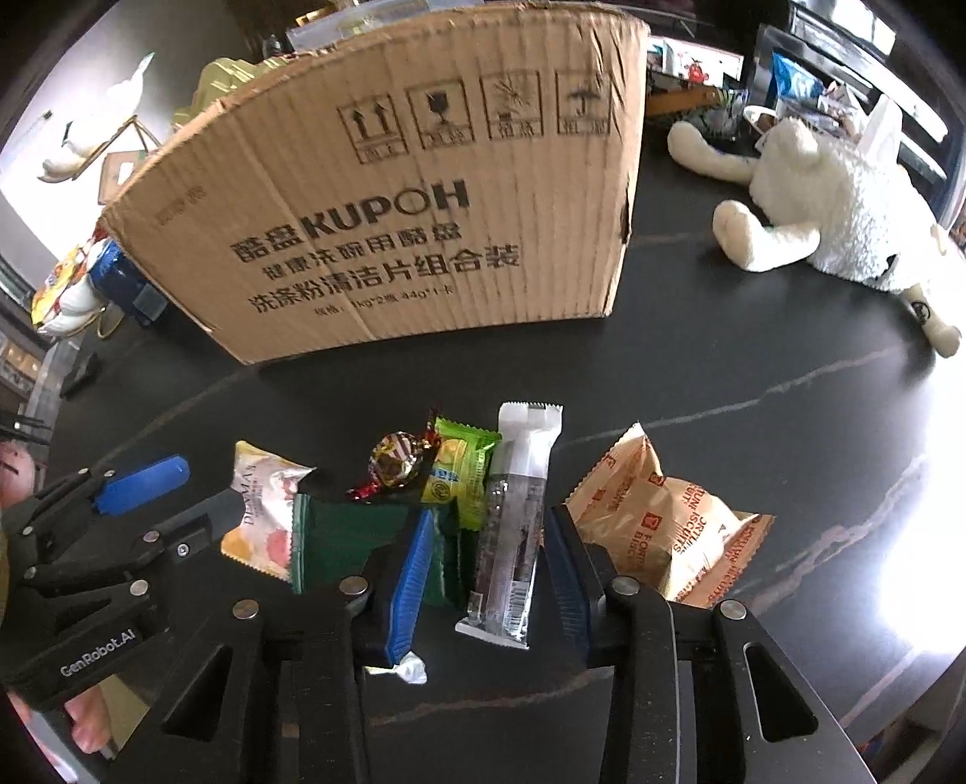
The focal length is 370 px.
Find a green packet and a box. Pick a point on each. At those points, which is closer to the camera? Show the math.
Green packet: at (457, 474), depth ≈ 16.1 cm
Box: at (434, 172), depth ≈ 10.4 cm
Depths: 10.4 < 16.1
Answer: box
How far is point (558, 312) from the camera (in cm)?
18.1
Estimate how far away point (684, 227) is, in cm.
21.3
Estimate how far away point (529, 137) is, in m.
0.092
